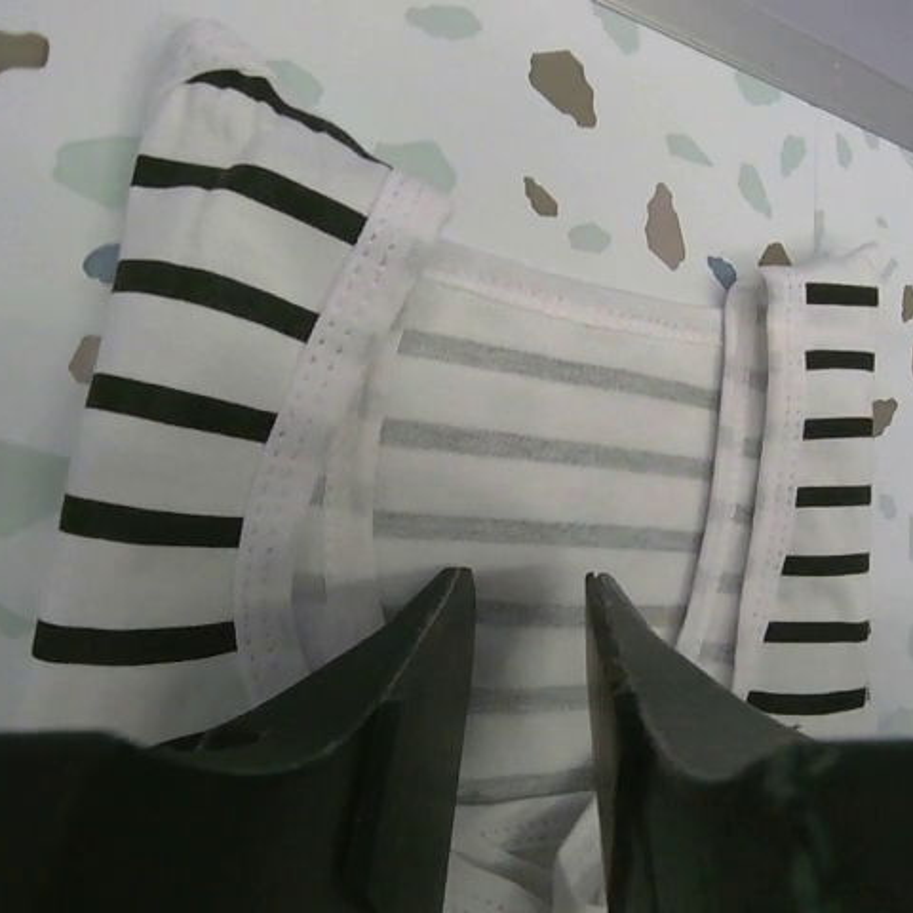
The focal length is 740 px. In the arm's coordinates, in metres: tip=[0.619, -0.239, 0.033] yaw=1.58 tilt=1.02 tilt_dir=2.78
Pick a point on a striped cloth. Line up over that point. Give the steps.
Striped cloth: pixel (347, 404)
Going straight down, the gripper lands at: (504, 581)
Offset right in the picture ≈ -0.037 m
Offset up in the picture ≈ 0.033 m
Picture right, in the arm's axes = (cos(yaw), sin(yaw)) = (cos(1.58), sin(1.58)) = (-0.009, 1.000)
Picture up, in the arm's axes = (-sin(yaw), cos(yaw)) = (-1.000, -0.009)
Move = offset right × picture right + offset up × picture up = -0.037 × (-0.009, 1.000) + 0.033 × (-1.000, -0.009) = (-0.033, -0.037) m
Goal = tip + move = (0.619, -0.239) + (-0.033, -0.037) = (0.586, -0.276) m
Length of the move = √((-0.033)² + (-0.037)²) = 0.050 m
Lined up before the move (within 0.02 m)? 0.050 ≥ 0.02, so no
